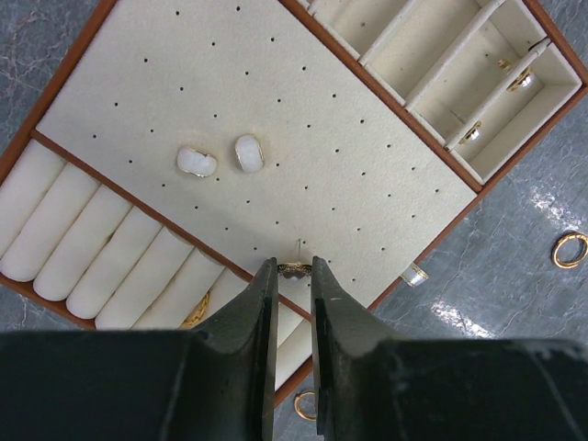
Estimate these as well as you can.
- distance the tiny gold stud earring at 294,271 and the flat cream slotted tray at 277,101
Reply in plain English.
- Best guess: 2.7 inches.
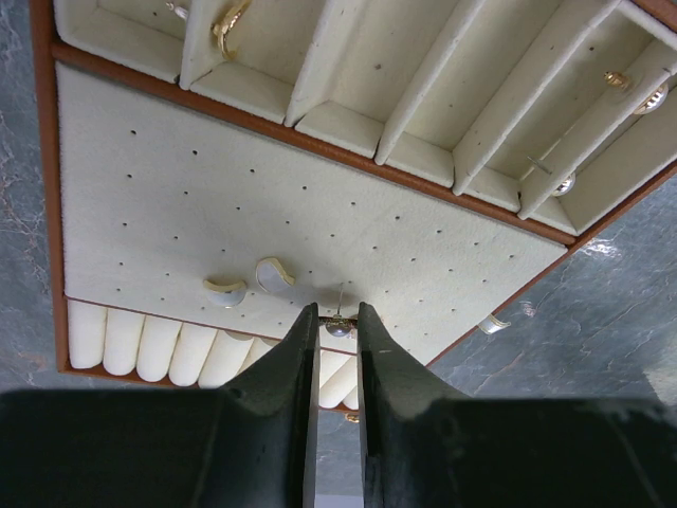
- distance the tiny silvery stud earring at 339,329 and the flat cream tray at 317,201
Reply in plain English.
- Best guess: 2.2 inches.
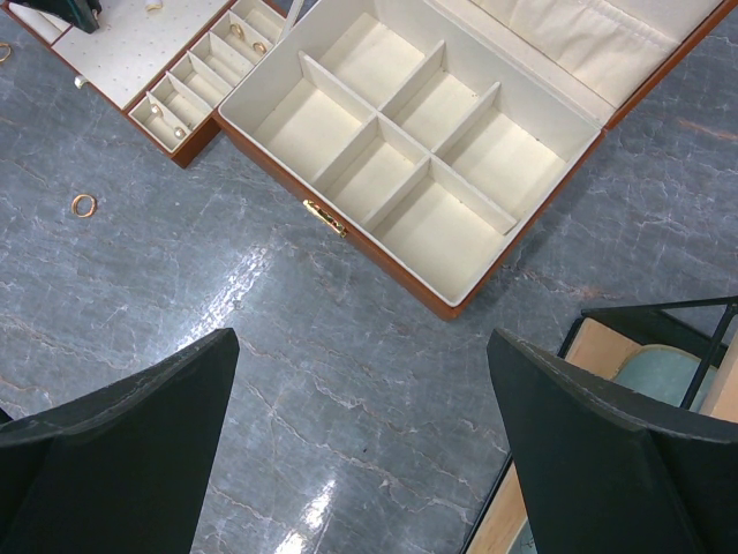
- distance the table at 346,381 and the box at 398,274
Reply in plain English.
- Best guess: 3.8 inches.
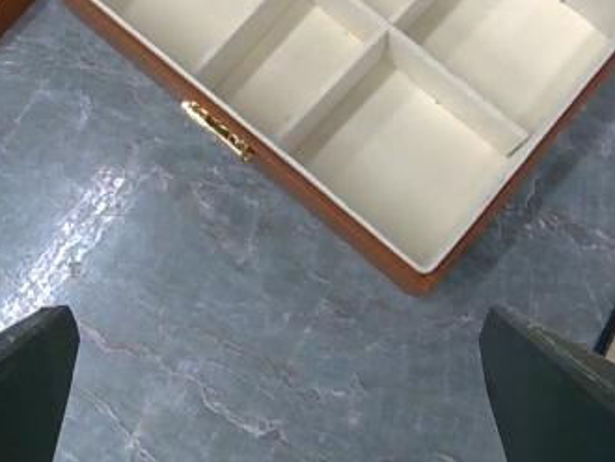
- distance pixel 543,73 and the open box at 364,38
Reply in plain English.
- Best guess: 3.6 inches.
